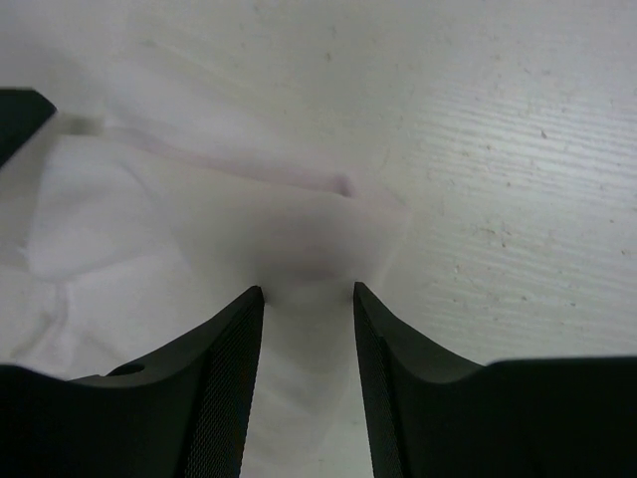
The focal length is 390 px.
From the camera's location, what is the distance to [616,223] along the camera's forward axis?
15.7 cm

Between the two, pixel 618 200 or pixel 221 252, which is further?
pixel 221 252

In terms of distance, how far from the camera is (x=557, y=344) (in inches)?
6.62

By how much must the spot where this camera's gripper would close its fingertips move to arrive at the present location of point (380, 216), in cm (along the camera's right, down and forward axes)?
(3.2, -3.1, 2.8)

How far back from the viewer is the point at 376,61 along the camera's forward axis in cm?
17.0

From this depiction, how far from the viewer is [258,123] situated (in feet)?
0.61

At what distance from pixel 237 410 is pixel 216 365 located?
0.03 metres

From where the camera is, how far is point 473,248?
17.1 cm

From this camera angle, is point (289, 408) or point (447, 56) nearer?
point (447, 56)

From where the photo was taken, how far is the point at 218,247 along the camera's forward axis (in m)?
0.19

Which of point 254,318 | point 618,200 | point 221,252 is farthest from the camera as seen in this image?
point 221,252

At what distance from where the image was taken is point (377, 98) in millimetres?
172

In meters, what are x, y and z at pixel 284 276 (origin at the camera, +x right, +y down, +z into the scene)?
(-0.017, 0.016, 0.190)

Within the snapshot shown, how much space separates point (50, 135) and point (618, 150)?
0.28 meters

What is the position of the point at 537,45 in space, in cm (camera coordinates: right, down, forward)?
(8.8, -7.9, 15.5)

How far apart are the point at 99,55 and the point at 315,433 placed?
226 mm

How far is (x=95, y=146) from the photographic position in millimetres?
197

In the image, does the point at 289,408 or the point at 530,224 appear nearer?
the point at 530,224

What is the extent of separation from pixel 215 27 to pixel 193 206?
86 mm

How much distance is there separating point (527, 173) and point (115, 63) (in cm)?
20.6

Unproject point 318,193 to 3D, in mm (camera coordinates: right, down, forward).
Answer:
(-1, -22, 178)

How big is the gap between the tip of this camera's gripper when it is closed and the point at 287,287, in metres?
0.04

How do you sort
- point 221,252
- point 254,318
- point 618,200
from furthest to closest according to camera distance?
point 221,252, point 618,200, point 254,318

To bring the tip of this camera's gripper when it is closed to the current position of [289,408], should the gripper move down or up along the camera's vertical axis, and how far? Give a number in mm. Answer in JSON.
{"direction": "down", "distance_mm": 67}

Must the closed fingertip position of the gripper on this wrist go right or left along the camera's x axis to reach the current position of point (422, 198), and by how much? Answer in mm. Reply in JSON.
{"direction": "right", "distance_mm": 50}

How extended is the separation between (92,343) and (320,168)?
0.554ft

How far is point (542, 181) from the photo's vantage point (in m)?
0.16
